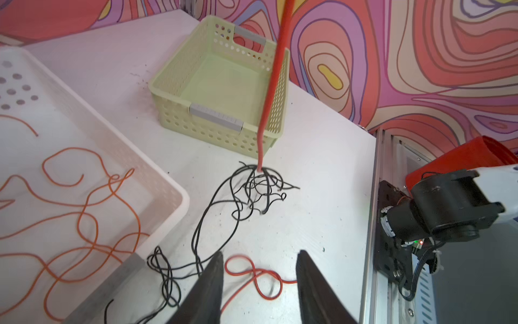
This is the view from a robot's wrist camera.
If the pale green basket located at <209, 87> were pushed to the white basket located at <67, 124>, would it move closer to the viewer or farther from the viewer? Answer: closer
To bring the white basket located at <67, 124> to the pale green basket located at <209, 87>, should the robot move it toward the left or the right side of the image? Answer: right
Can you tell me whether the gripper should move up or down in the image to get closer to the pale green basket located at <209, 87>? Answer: up
